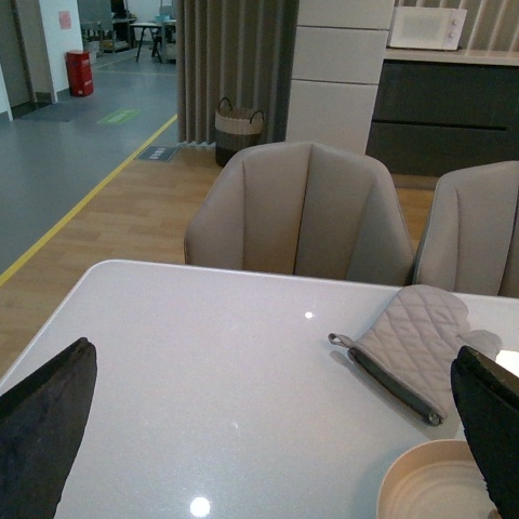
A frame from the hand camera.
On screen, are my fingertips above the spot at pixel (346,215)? no
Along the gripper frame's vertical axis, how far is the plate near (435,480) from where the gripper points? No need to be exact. down by 33 cm
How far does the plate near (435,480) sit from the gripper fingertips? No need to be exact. 43 cm
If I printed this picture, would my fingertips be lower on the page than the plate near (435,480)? no
